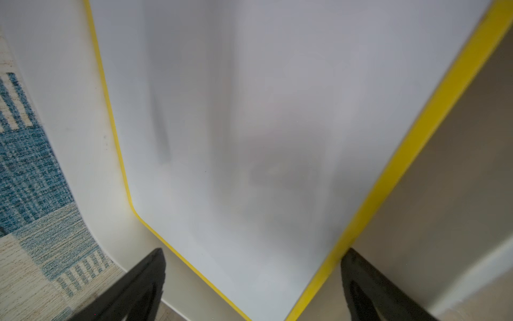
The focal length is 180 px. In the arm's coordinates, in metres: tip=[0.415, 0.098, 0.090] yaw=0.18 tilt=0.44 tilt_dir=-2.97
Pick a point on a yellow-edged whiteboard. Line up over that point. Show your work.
Yellow-edged whiteboard: at (250, 111)
Spot straight below the gripper: (270, 229)
Gap right in the image ≈ -0.013 m
Gap up in the image ≈ 0.068 m
Image right, in the arm's axes = (cos(yaw), sin(yaw)) = (cos(0.18), sin(0.18)) = (0.984, 0.179)
Image up, in the arm's axes = (-sin(yaw), cos(yaw)) = (-0.179, 0.984)
Move = gap right * image right + gap up * image up = -0.013 * (0.984, 0.179) + 0.068 * (-0.179, 0.984) = (-0.025, 0.065) m
Target = tip + move = (0.415, 0.098) + (-0.025, 0.065) = (0.390, 0.163) m
Length of the move = sqrt((-0.025)^2 + 0.065^2) = 0.070 m
Lined up before the move (within 0.02 m)? 0.070 >= 0.02, so no
